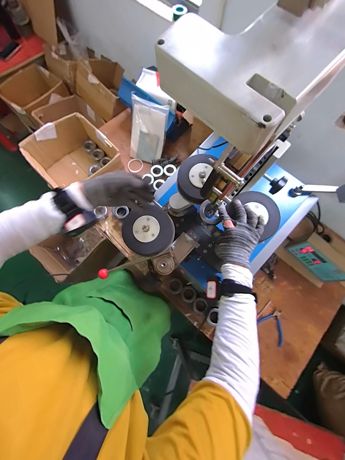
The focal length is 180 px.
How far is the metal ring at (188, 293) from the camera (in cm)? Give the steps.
Opposite edges: (189, 285), (189, 303)
True span ≈ 8.1 cm
Span in pixels = 303 - 285 = 18 px
Distance = focal length * true span / span in pixels = 180 * 8.1 / 18 = 81.0 cm
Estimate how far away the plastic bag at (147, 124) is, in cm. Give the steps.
Opposite edges: (150, 101), (142, 160)
True span ≈ 31.3 cm
Span in pixels = sqrt((150 - 142)^2 + (160 - 101)^2) = 60 px
Distance = focal length * true span / span in pixels = 180 * 31.3 / 60 = 93.9 cm
